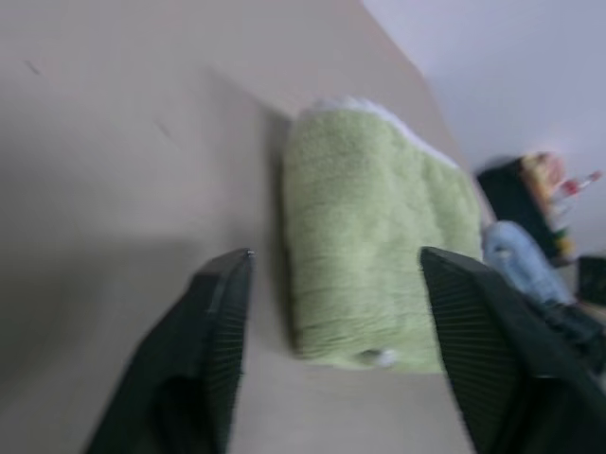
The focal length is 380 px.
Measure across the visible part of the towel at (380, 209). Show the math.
Physical size ≈ 11.5 cm
Edges: (378, 106), (384, 351)
Size in the image = √((384 - 378)² + (351 - 106)²) = 245 px
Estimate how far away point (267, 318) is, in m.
0.13
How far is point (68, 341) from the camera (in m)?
0.08
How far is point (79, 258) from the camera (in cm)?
9.2
